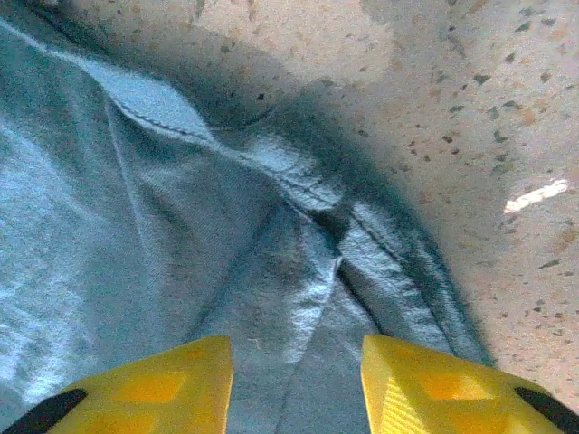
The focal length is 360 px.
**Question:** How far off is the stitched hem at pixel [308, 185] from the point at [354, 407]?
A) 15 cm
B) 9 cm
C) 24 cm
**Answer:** B) 9 cm

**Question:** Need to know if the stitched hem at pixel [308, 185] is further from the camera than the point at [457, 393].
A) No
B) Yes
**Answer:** B) Yes

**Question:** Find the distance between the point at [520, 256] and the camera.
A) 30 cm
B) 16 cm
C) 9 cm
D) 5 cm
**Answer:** C) 9 cm

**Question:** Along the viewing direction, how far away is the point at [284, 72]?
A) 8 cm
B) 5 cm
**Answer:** A) 8 cm

